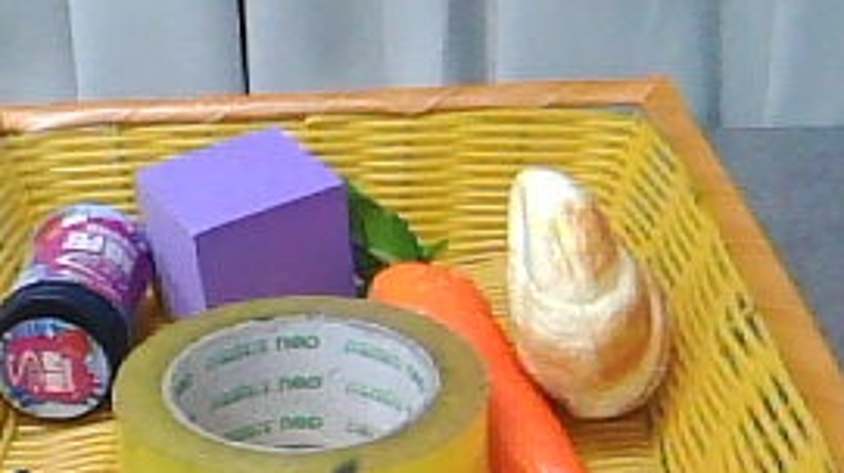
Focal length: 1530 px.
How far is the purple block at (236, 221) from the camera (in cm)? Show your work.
Physical size: about 7.1 cm
Endpoints: (149, 233), (347, 207)
Apparent size = sqrt((347 - 149)^2 + (233 - 207)^2) = 200 px
Distance from the camera = focal length * physical size / apparent size = 1530 * 7.1 / 200 = 54.3 cm
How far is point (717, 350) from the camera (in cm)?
46.0
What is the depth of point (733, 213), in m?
0.503
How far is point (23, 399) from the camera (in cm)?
51.8
